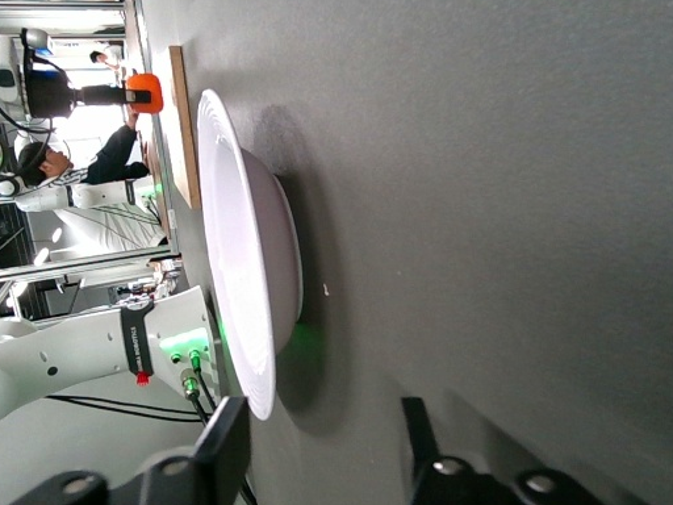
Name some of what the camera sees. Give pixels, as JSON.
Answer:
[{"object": "plate", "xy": [249, 262]}]

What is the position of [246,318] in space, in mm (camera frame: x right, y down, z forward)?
(-68, 50, 384)

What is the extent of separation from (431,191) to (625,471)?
9.0cm

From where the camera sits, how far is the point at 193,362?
846 millimetres

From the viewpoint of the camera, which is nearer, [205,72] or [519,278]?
[519,278]

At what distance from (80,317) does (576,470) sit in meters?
0.872

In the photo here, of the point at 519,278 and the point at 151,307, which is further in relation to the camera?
the point at 151,307

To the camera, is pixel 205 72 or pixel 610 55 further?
pixel 205 72

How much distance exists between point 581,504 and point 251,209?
18.4 centimetres

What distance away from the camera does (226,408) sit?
0.150m

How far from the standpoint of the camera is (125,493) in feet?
0.379

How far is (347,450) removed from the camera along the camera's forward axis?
0.282 m

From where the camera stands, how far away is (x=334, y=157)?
23.1 cm

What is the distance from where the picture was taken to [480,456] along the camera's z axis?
158 millimetres

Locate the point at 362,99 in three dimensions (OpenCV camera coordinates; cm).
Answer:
(1.0, -5.9, 19.5)

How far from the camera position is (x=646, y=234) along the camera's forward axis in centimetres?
9.3

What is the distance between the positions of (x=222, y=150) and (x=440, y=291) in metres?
0.243

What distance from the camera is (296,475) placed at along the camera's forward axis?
424mm
